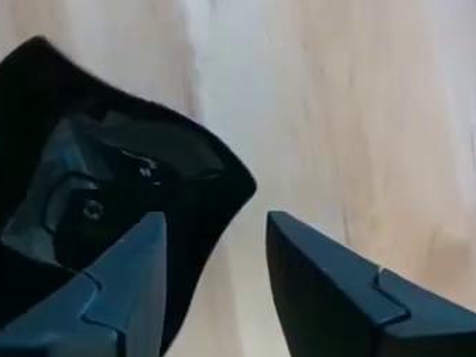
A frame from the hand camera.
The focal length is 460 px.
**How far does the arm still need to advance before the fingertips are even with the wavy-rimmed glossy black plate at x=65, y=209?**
0.06 metres

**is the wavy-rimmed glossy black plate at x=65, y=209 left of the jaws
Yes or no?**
yes

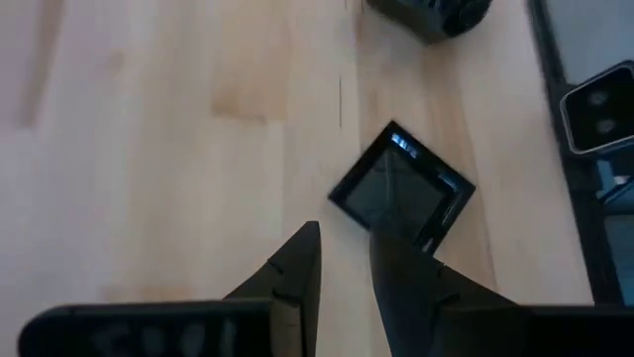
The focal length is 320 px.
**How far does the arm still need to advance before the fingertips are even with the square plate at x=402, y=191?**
0.07 metres

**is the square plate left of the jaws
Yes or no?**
no

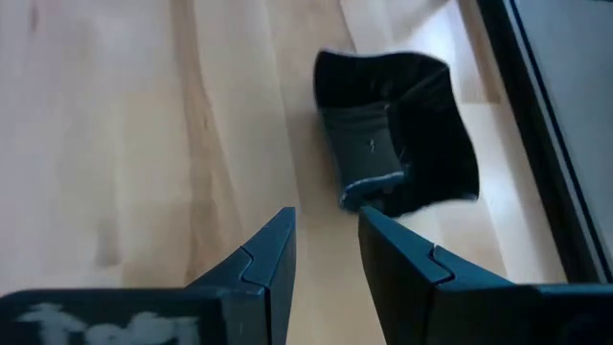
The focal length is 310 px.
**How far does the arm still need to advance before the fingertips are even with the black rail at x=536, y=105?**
0.13 metres

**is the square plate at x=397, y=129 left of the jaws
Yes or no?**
no

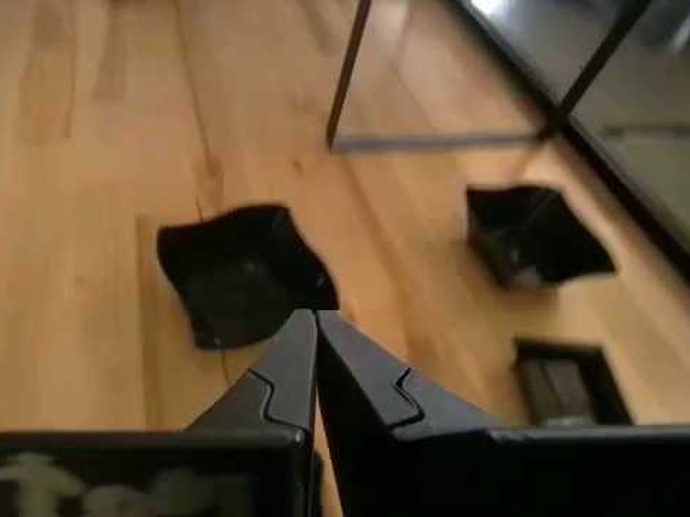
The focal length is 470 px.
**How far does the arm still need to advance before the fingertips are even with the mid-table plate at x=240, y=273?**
0.18 metres

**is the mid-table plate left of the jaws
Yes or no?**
yes

